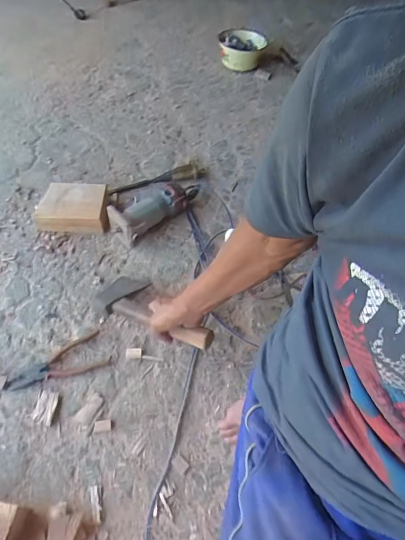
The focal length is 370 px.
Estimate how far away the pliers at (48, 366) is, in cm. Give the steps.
Opposite edges: (3, 377), (99, 331)
Physical span across the line of sight ≈ 21.9 cm
Span in the image = √((99 - 3)² + (377 - 331)²) = 106 px
Distance = focal length × physical span / span in the image = 370 × 21.9 / 106 = 76.4 cm
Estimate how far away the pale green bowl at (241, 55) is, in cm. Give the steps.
Opposite edges: (218, 43), (268, 43)
Physical span across the line of sight ≈ 20.0 cm
Span in the image = 268 - 218 = 50 px
Distance = focal length × physical span / span in the image = 370 × 20.0 / 50 = 148.0 cm
